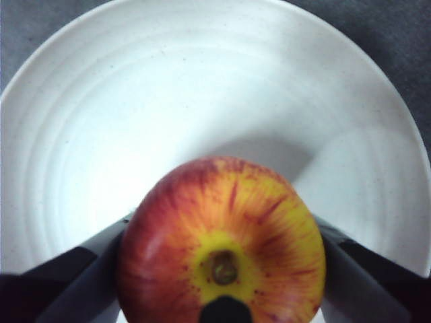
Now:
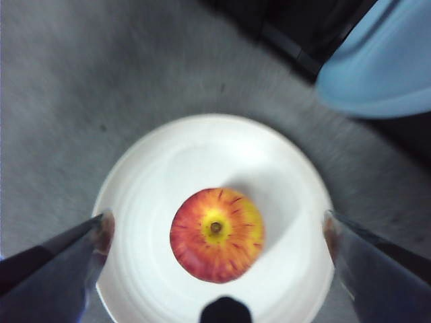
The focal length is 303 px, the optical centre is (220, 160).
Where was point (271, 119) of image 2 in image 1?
[327, 3]
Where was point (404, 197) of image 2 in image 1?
out of view
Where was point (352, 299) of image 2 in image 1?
on the gripper
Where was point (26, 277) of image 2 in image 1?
on the gripper
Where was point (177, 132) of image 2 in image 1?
[132, 30]
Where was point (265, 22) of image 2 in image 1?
out of view
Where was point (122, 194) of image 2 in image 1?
[32, 160]
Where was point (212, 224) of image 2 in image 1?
[214, 270]
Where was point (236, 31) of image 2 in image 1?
out of view
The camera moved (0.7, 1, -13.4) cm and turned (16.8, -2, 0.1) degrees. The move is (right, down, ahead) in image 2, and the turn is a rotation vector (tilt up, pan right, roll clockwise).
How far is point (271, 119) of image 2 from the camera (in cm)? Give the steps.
In image 1: (327, 3)
Lens distortion: small
Without the rotation = (327, 3) rotated by (-16.8, 2, -0.1) degrees = (328, 102)
Parallax in x = 328 - 271 = 57 px
Pixels from centre = 328 - 220 = 108 px
Depth = (focal length * move right - pixels from centre * move ahead) / parallax = (303 * 0.7 - 108 * (-13.4)) / 57 = (212.1 - (-1447.2)) / 57 = 1659.3 / 57 = 29.1 cm
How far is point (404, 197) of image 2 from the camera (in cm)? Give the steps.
In image 1: out of view, so can't triangulate
Depth: about 26.6 cm
